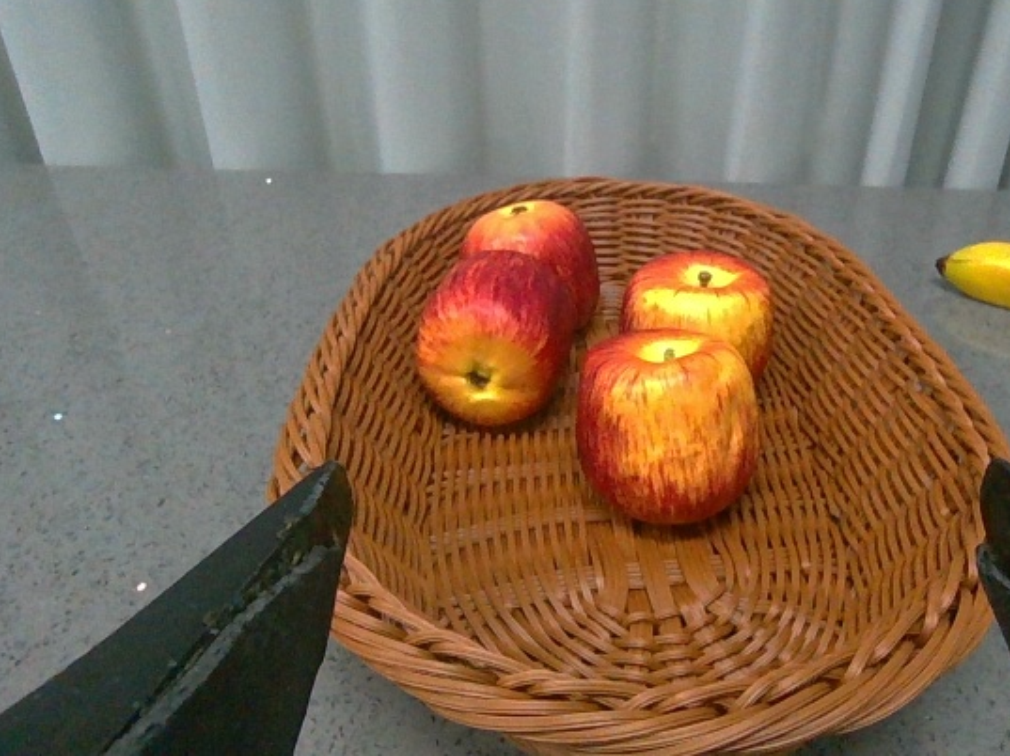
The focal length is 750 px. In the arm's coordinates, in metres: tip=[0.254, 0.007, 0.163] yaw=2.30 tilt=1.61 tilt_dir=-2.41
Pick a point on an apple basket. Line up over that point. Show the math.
Apple basket: pixel (552, 623)
Spot straight below the gripper: below the picture
Error right in the picture ≈ -0.016 m
Error up in the picture ≈ 0.090 m
Picture right, in the arm's axes = (cos(yaw), sin(yaw)) = (cos(2.30), sin(2.30)) = (-0.666, 0.746)
Picture up, in the arm's axes = (-sin(yaw), cos(yaw)) = (-0.746, -0.666)
Move = error right × picture right + error up × picture up = -0.016 × (-0.666, 0.746) + 0.090 × (-0.746, -0.666) = (-0.056, -0.072) m
New position = tip + move = (0.254, 0.007) + (-0.056, -0.072) = (0.198, -0.065) m
Distance to move = √((-0.056)² + (-0.072)²) = 0.091 m
Lined up already (within 0.02 m)? 0.091 ≥ 0.02, so no
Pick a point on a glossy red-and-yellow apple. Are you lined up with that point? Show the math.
Glossy red-and-yellow apple: pixel (546, 230)
Spot straight below the gripper: below the picture
Error right in the picture ≈ -0.026 m
Error up in the picture ≈ 0.261 m
Picture right, in the arm's axes = (cos(yaw), sin(yaw)) = (cos(2.30), sin(2.30)) = (-0.666, 0.746)
Picture up, in the arm's axes = (-sin(yaw), cos(yaw)) = (-0.746, -0.666)
Move = error right × picture right + error up × picture up = -0.026 × (-0.666, 0.746) + 0.261 × (-0.746, -0.666) = (-0.177, -0.193) m
New position = tip + move = (0.254, 0.007) + (-0.177, -0.193) = (0.077, -0.186) m
Distance to move = √((-0.177)² + (-0.193)²) = 0.262 m
Lined up (within 0.02 m)? 0.262 ≥ 0.02, so no
